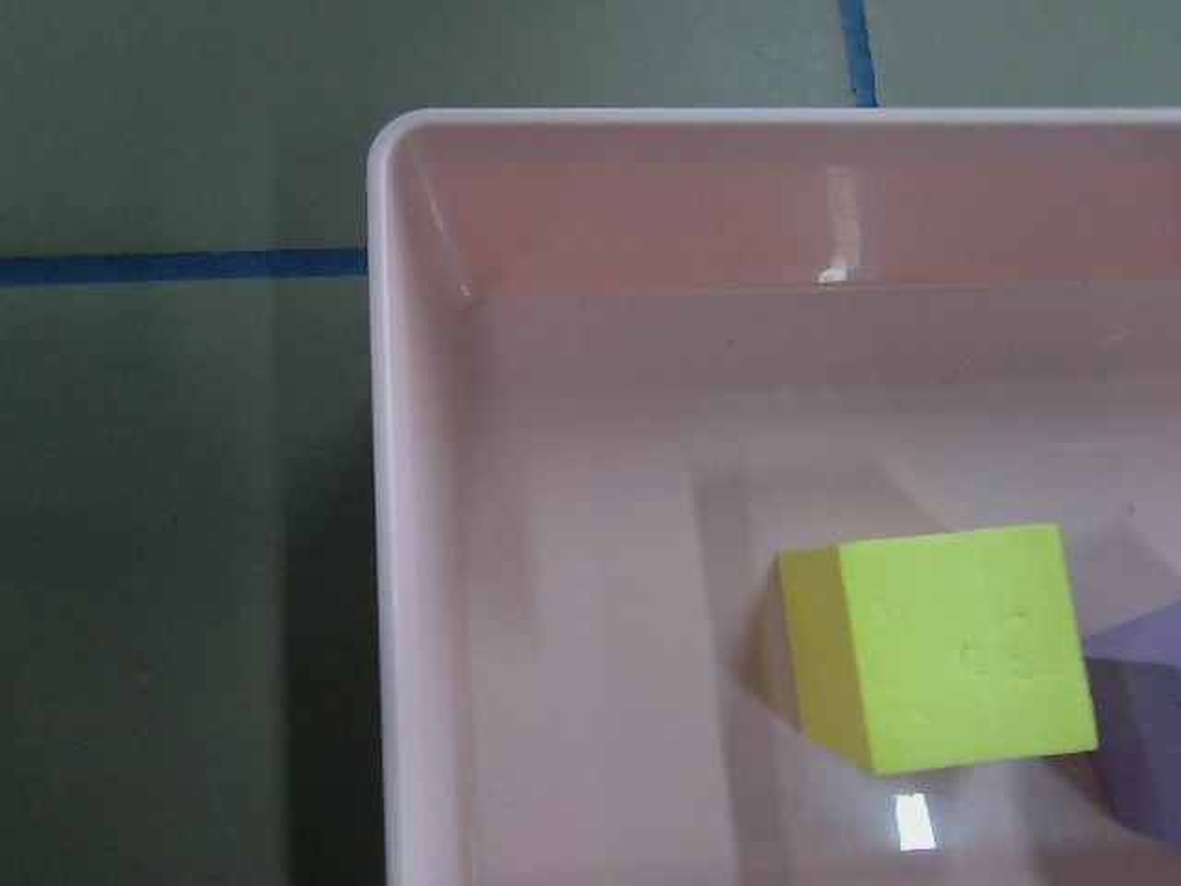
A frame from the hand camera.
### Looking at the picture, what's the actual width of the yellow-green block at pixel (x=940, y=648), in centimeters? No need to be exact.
8 centimeters

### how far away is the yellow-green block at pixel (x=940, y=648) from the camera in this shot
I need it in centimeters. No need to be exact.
23 centimeters

